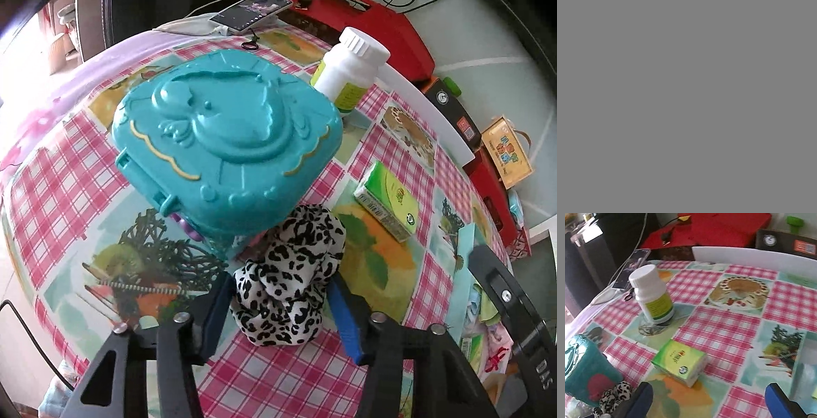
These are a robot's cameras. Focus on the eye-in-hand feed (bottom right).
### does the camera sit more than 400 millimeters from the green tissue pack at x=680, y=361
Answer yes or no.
no

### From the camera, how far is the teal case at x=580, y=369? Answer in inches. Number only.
6.4

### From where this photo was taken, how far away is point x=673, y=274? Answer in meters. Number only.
0.448

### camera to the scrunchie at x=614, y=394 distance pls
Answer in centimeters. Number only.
19.3

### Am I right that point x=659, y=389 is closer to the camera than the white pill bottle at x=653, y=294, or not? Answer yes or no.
yes

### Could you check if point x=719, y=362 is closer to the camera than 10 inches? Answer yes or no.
yes

